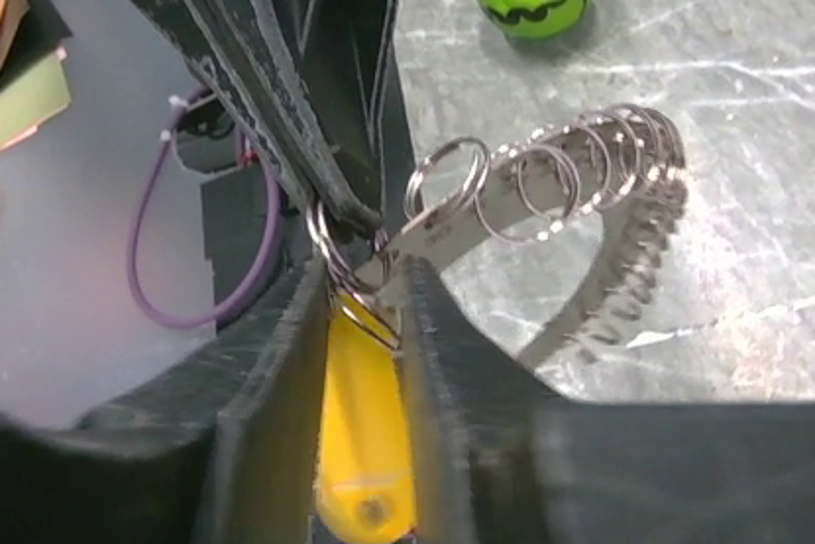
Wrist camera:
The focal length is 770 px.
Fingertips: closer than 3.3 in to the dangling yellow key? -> Yes.
